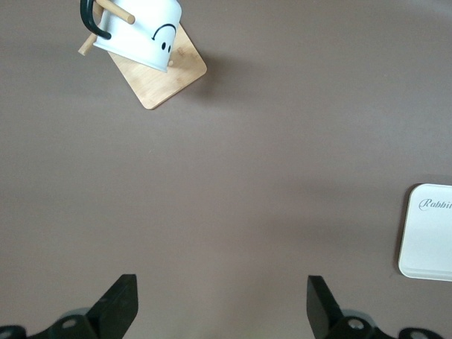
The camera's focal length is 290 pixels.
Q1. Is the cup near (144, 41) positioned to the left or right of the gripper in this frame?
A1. left

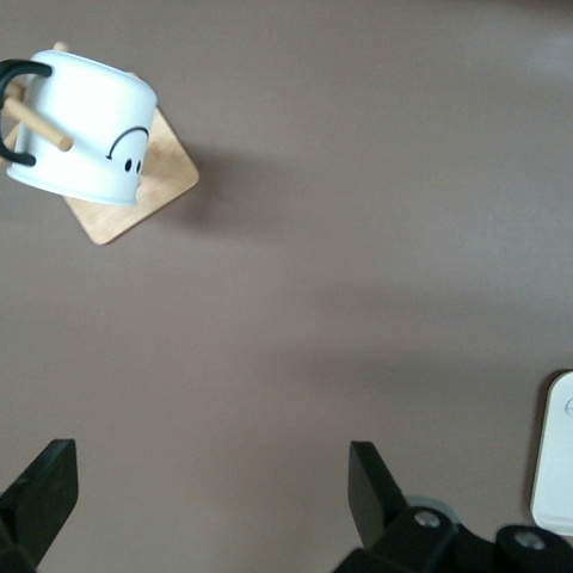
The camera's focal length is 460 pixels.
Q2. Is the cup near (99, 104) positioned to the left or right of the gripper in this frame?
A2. left

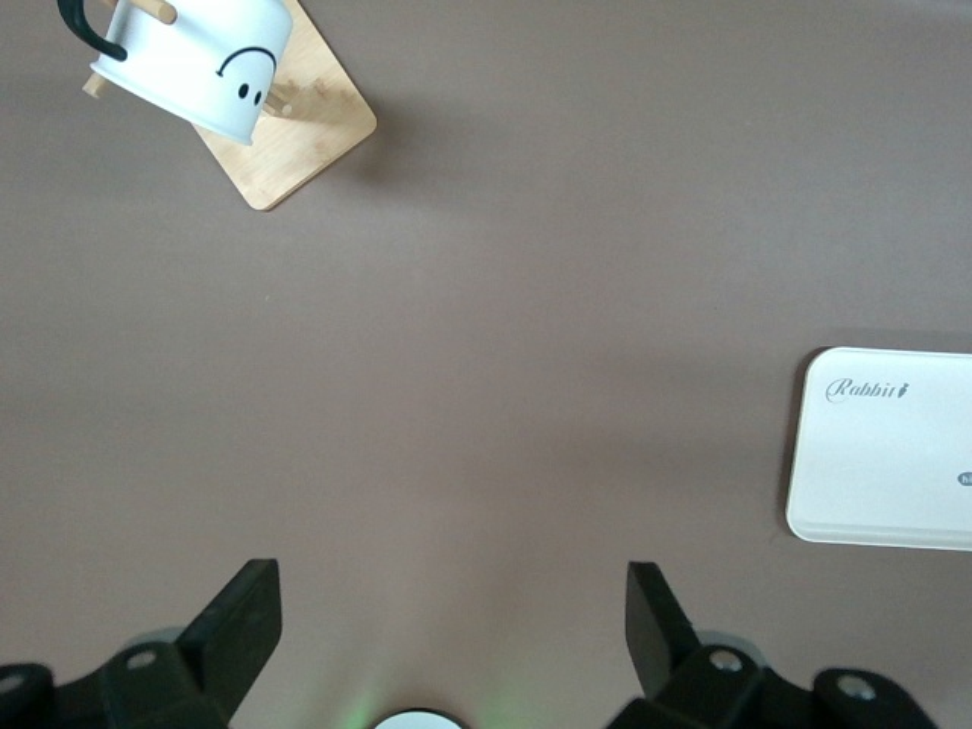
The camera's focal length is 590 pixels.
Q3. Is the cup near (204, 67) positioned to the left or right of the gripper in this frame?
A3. left

